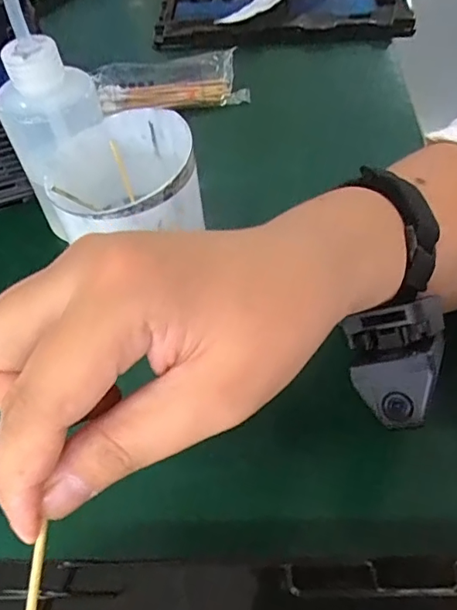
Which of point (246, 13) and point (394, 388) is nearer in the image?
point (394, 388)

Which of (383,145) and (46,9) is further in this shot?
(46,9)

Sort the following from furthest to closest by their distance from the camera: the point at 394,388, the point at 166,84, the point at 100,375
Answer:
the point at 166,84 > the point at 394,388 > the point at 100,375

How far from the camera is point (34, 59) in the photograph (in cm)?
29.1

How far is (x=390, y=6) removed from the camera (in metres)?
0.541

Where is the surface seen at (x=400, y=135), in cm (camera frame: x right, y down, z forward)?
(16.2, -15.9, 48.9)

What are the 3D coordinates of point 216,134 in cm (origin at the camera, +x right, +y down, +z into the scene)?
(-1.1, -15.6, 47.7)

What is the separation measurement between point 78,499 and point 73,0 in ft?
2.144

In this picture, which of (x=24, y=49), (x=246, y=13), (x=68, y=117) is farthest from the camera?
(x=246, y=13)

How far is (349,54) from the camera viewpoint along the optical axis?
0.513 metres

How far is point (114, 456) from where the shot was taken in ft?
0.470

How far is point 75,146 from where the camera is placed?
1.045 feet

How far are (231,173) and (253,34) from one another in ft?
0.513

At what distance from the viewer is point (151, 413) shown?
0.142 m

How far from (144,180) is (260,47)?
27.8cm

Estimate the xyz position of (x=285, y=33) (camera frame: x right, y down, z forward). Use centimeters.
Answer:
(5.9, -27.9, 53.8)

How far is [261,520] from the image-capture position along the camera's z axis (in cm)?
24.9

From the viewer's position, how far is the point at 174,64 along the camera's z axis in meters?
0.483

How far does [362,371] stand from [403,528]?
0.104 metres

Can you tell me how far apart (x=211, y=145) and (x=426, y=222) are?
0.989ft

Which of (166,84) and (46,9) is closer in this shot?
(166,84)

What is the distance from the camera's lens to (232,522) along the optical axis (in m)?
0.247
